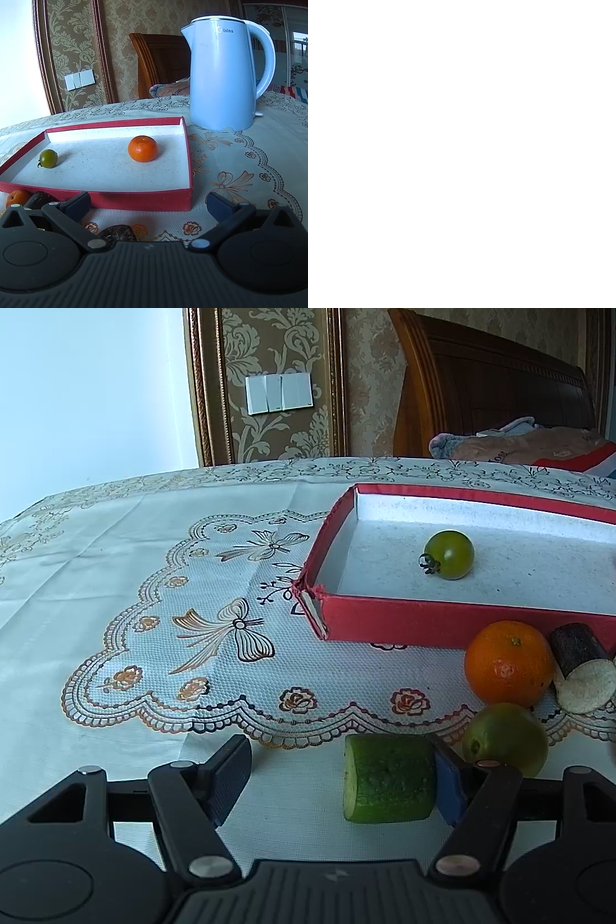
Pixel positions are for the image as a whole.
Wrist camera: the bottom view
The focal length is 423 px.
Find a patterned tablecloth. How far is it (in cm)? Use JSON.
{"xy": [144, 606], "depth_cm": 27.1}
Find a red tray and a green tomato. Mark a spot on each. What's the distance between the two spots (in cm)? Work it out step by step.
Red tray: at (396, 620), depth ~ 21.0 cm
Green tomato: at (448, 555), depth ~ 26.6 cm
Difference across the image ~ 6.3 cm
Depth difference = 26.6 - 21.0 = 5.6 cm
Straight-line distance = sqrt(difference across the image**2 + depth difference**2) = sqrt(6.3**2 + 5.6**2) = 8.4 cm
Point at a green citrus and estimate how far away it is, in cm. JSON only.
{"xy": [506, 740], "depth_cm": 14.3}
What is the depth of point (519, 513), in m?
0.344
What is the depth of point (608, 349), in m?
2.127
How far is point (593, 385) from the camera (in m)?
2.077
